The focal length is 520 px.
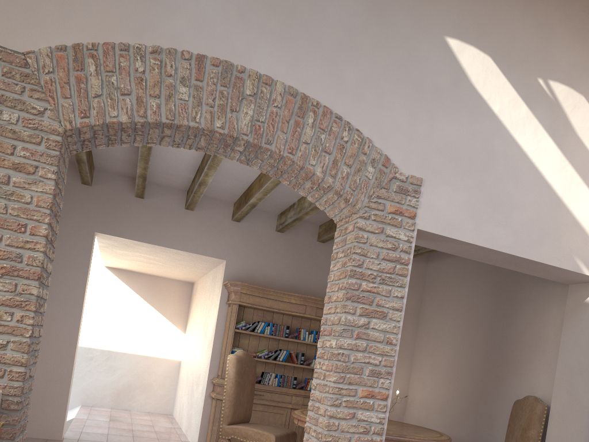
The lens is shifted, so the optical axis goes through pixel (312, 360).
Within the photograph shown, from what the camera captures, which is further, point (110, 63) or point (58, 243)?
point (58, 243)

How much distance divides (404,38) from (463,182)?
102 cm

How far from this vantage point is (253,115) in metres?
3.15

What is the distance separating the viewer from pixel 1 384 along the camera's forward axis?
2753 mm

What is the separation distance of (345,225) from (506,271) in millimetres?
2596

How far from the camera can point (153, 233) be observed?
5746 millimetres

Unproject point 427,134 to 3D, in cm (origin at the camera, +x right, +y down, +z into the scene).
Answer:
(79, -154, 357)

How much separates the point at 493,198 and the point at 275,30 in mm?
1847

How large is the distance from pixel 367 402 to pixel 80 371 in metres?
6.23

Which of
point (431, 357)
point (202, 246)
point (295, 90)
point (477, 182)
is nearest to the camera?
point (295, 90)

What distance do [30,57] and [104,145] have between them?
1.87 feet

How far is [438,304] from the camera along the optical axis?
6.59 m

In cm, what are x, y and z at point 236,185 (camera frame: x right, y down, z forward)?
(-78, -180, 534)

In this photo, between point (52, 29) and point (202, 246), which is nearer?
point (52, 29)

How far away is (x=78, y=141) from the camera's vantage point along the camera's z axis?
9.89ft

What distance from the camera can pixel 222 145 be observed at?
3.28 metres

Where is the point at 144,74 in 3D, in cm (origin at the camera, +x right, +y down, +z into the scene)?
(-94, -160, 293)

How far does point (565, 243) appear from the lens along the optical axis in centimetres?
403

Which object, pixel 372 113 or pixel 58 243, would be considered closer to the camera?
pixel 372 113

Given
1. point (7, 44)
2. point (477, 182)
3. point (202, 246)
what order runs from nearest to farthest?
point (7, 44) < point (477, 182) < point (202, 246)

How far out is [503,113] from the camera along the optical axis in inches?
149

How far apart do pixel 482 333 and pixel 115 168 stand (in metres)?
4.27

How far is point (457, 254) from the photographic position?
4.09m
